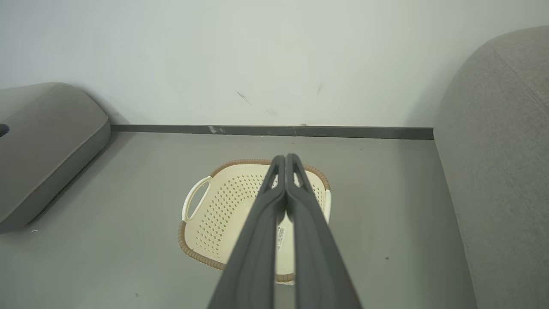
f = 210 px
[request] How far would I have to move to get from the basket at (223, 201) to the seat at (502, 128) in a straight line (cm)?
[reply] 52.3
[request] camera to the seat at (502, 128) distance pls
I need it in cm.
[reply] 25.5
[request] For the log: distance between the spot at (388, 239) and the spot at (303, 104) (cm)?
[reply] 40.6
